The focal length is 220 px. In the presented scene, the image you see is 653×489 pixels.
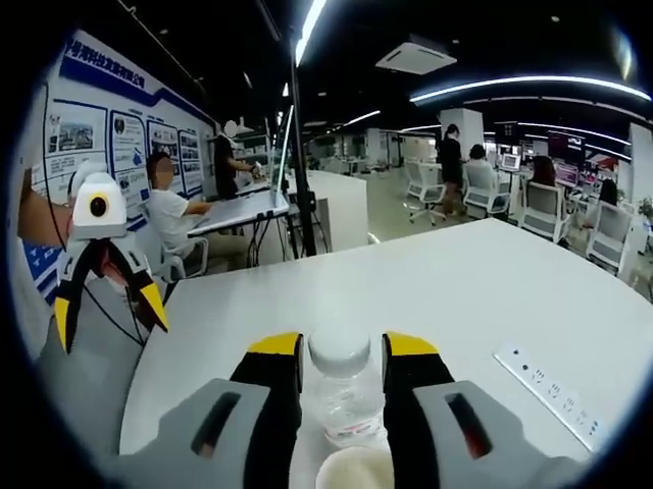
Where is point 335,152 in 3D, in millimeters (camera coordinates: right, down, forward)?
(-75, -2054, 4949)

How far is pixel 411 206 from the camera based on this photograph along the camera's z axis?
3663 mm

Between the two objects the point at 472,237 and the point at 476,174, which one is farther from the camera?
the point at 476,174

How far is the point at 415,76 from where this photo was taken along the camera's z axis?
10.905 ft

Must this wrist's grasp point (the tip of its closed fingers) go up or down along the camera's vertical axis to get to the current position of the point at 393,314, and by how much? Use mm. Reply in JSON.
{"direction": "down", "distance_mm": 79}

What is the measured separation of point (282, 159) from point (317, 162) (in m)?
4.793

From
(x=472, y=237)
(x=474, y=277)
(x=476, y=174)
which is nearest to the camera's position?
(x=474, y=277)

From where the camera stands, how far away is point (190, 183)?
3.006m

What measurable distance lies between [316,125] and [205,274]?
4.617m

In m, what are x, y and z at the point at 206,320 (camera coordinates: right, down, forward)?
(-0.259, 0.164, 0.343)

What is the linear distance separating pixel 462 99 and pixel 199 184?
636.4 centimetres

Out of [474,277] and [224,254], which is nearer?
[474,277]

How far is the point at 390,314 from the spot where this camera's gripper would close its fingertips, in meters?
0.248

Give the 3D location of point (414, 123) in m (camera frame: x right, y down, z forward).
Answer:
(1.928, -2.859, 4.659)

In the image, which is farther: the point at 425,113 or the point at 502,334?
the point at 425,113

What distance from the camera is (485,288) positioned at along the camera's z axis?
14.49 inches

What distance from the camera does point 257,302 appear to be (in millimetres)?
403

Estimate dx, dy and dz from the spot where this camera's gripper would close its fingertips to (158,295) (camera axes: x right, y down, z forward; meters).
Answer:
(-0.183, 0.001, 0.019)

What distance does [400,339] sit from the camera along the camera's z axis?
96mm

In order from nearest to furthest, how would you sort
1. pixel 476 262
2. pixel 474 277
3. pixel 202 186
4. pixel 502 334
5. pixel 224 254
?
pixel 502 334 → pixel 474 277 → pixel 476 262 → pixel 224 254 → pixel 202 186

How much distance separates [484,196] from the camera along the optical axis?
7.267 feet

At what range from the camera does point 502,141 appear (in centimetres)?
240.9

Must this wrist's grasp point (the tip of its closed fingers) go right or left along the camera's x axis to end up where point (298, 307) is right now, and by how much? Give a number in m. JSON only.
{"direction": "left", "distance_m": 0.086}

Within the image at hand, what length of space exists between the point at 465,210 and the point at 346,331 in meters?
3.293

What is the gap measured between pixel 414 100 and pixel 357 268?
548.7cm

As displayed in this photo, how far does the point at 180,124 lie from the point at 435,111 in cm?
566.6

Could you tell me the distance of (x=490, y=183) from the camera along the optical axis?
2133mm
